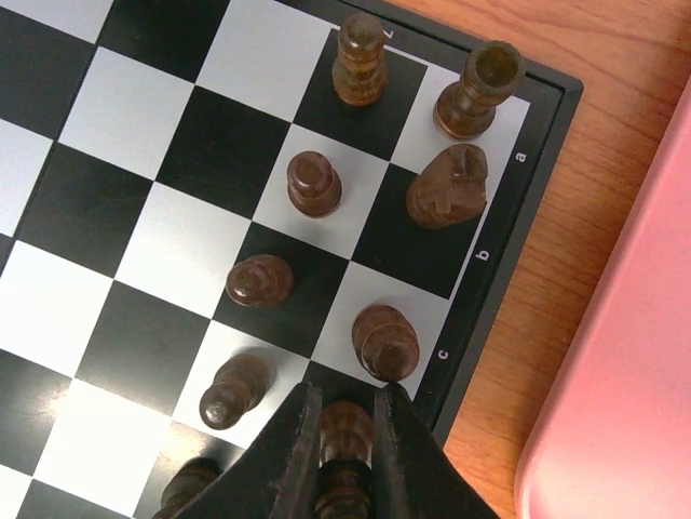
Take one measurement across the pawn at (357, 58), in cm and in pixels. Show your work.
True span ≈ 1.2 cm
Edges: (336, 58), (383, 58)
Apparent span = 383 − 336 = 47 px
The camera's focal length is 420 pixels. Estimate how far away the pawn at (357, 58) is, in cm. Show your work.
Depth = focal length × true span / apparent span = 420 × 1.2 / 47 = 10.7 cm
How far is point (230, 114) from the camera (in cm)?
12.6
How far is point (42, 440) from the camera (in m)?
0.124
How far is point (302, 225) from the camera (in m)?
0.126
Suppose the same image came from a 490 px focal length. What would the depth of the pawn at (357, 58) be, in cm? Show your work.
Depth = focal length × true span / apparent span = 490 × 1.2 / 47 = 12.5 cm
